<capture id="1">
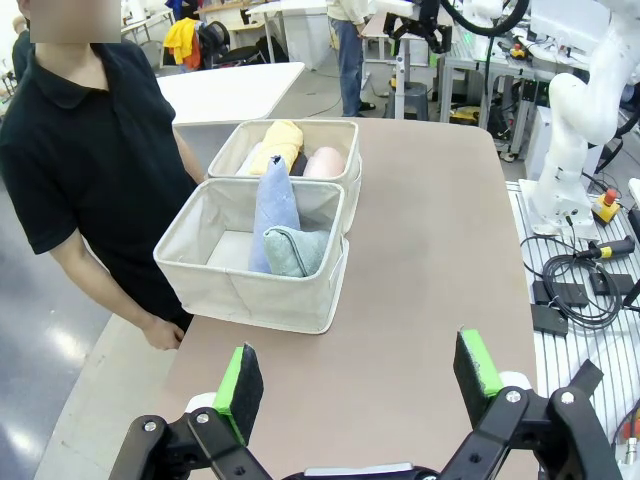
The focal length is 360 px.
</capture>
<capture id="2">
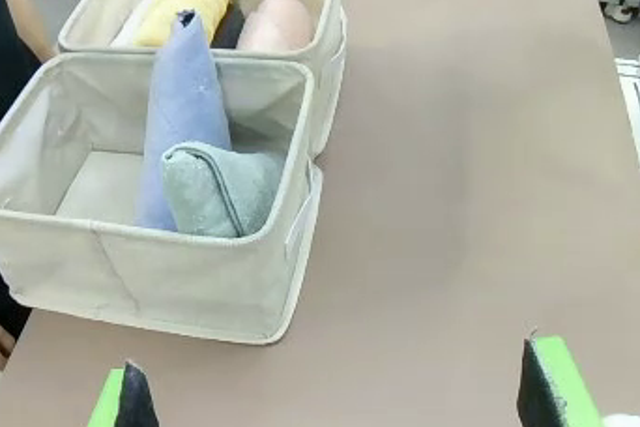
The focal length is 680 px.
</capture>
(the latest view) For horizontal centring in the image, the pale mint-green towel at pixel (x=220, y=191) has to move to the right.
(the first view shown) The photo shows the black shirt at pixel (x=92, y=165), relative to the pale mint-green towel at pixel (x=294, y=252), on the left.
